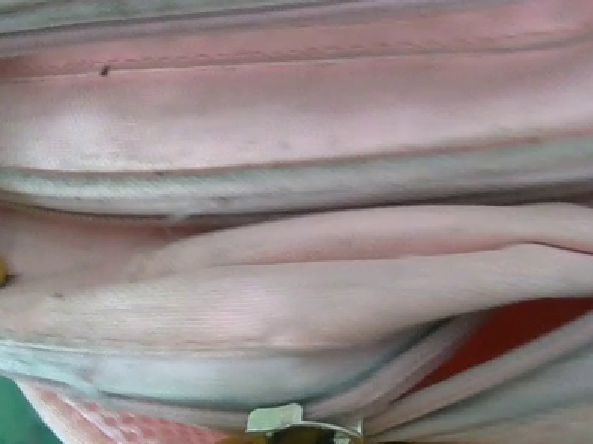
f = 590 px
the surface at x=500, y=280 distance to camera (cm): 7.4
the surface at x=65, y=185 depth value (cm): 10.7
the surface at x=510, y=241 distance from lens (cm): 7.6
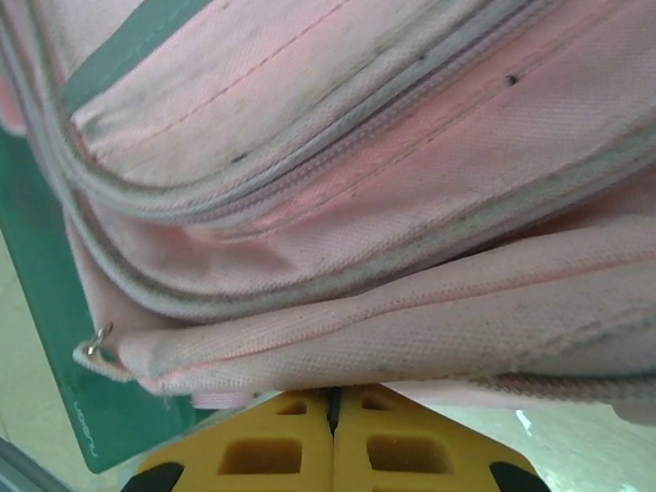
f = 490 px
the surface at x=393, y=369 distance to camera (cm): 7.7
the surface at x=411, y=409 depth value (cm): 7.9
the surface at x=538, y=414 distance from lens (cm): 16.9
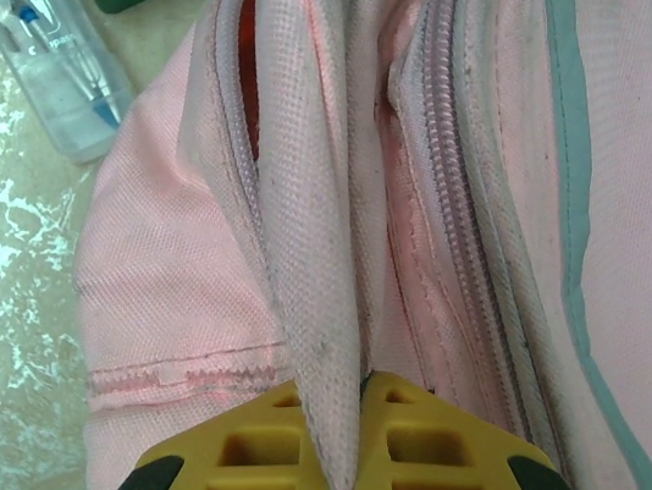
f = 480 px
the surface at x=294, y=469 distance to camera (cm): 6.2
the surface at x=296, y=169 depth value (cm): 7.5
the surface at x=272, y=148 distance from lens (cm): 7.7
